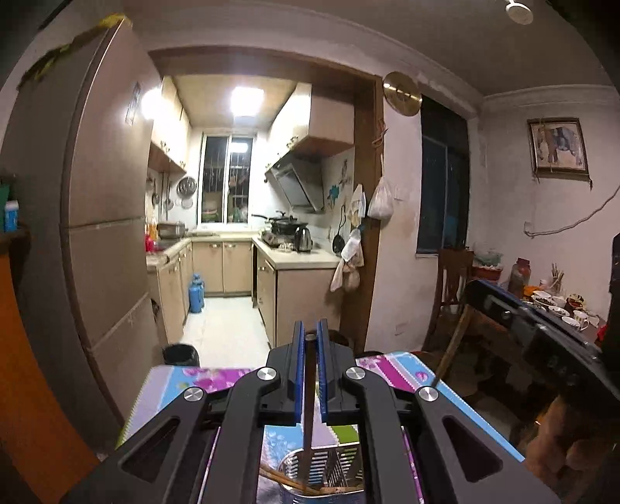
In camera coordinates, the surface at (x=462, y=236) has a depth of 1.95 m.
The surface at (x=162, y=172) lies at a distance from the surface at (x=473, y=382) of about 3.93 m.
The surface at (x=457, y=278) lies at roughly 1.74 m from the camera.
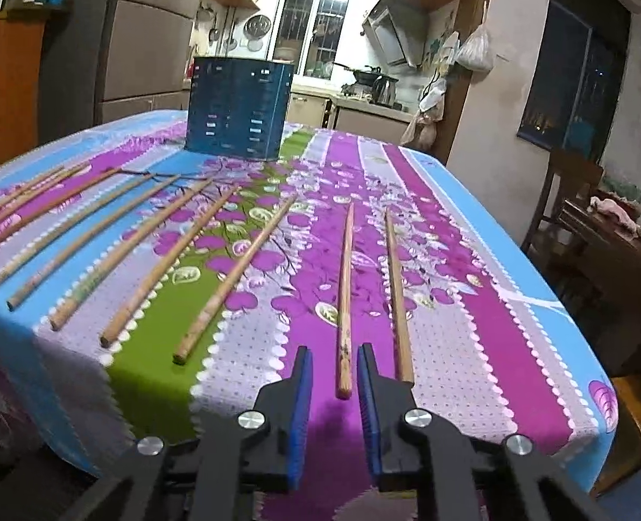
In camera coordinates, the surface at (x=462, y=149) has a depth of 1.49 m.
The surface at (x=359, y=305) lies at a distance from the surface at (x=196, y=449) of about 0.15 m.
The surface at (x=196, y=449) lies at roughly 0.06 m from the camera.
